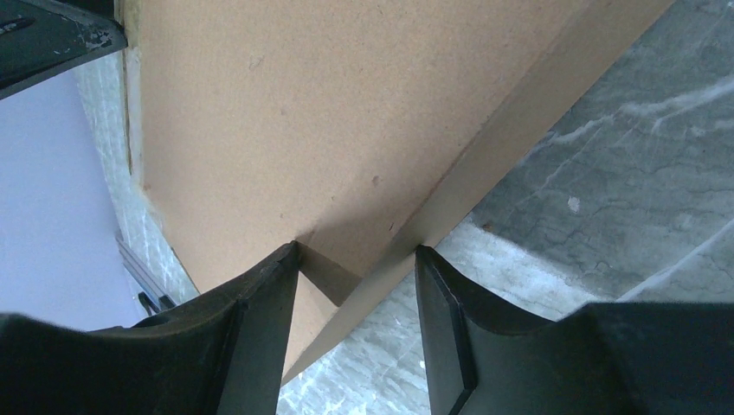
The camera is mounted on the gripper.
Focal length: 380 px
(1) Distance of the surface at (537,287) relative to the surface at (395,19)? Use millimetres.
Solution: 117 millimetres
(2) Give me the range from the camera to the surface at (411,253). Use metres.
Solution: 0.144 metres
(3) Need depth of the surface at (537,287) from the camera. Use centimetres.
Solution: 15.1 centimetres
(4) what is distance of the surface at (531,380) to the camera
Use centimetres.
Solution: 4.7 centimetres
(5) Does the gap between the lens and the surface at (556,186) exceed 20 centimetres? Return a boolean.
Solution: False
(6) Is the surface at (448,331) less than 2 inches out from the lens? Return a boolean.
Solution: False
